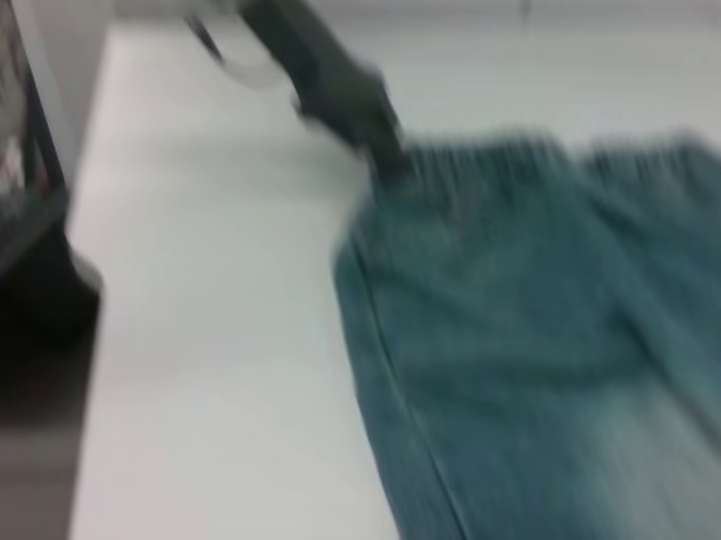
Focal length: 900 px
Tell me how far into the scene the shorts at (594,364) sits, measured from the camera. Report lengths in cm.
approximately 43.3 cm
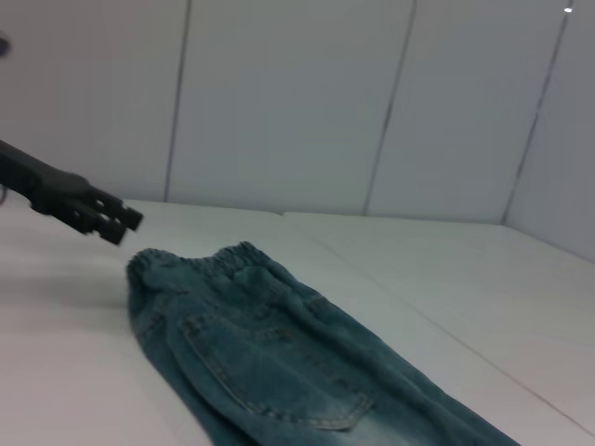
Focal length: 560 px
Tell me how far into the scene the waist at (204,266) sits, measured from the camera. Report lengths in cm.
approximately 59.5 cm
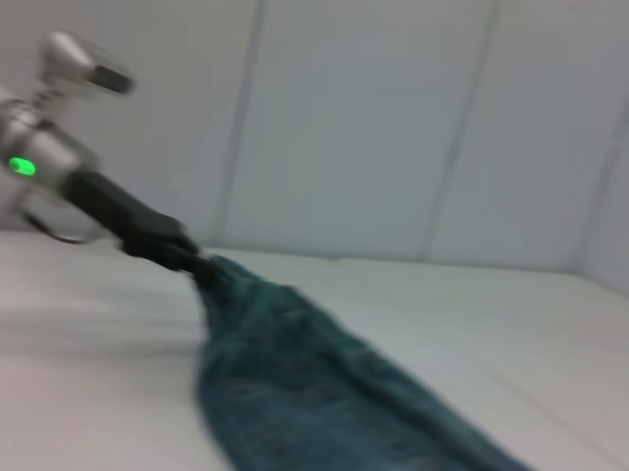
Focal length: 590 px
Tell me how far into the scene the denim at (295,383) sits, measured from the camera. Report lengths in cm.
approximately 51.2 cm
